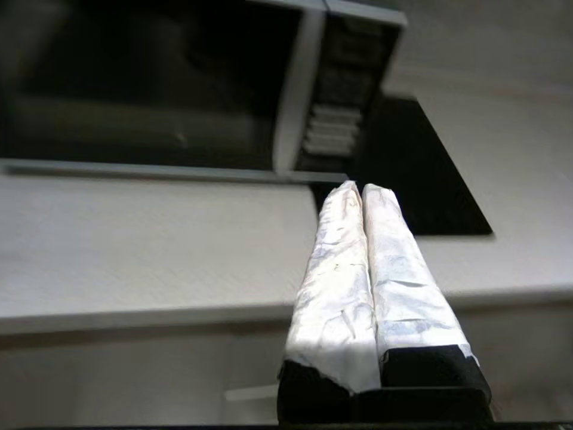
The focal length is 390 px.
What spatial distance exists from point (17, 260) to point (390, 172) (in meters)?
0.552

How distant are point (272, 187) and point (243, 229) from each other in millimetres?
94

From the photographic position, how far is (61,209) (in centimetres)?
53.6

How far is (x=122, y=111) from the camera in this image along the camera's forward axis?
0.516 meters

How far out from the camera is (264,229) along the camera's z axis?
0.553 m

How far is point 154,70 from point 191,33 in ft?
0.215

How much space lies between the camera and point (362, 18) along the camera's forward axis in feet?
1.486

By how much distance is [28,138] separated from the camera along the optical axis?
1.736 feet

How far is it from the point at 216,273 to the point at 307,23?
321 millimetres

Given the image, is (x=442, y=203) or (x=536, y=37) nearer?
(x=442, y=203)

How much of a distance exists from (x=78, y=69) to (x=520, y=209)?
70.9 centimetres

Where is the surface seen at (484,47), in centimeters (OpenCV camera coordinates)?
(47.3, -40.1, 88.7)

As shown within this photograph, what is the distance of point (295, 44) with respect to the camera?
18.41 inches

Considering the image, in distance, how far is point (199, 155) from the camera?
57.6 centimetres

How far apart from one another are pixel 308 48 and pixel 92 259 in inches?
14.49

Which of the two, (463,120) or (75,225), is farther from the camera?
(463,120)

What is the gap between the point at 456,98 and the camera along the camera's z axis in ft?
2.920

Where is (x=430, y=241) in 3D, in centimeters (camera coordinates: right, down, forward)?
(22.3, 4.1, 58.3)

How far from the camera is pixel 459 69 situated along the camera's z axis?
3.039 feet

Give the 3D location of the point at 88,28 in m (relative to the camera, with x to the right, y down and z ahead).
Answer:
(-0.212, -0.200, 0.439)

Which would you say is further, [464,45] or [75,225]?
[464,45]
